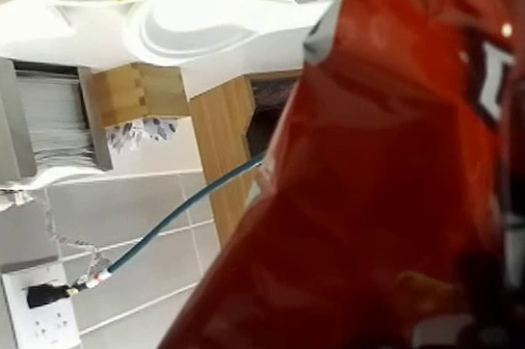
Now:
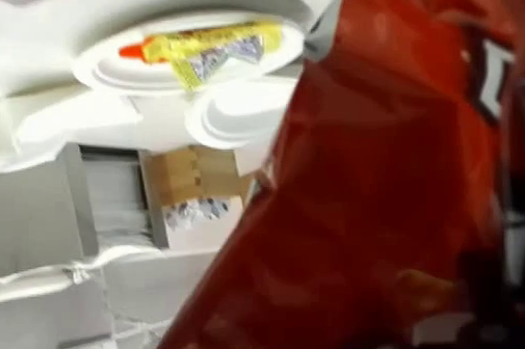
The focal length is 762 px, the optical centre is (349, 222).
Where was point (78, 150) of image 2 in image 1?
[11, 66]
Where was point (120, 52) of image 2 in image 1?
out of view
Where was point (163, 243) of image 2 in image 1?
[107, 165]
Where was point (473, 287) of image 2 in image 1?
on the gripper
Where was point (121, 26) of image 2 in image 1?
out of view
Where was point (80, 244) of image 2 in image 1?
[16, 165]
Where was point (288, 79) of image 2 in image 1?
out of view
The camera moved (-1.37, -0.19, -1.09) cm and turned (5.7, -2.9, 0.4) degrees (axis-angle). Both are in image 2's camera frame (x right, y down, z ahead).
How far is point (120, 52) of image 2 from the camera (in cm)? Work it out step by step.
Match in image 1: out of view, so can't triangulate
Depth ≈ 47.6 cm
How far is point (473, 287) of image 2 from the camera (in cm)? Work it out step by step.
Match in image 1: it moves with the camera, so can't triangulate
Depth ≈ 14.8 cm
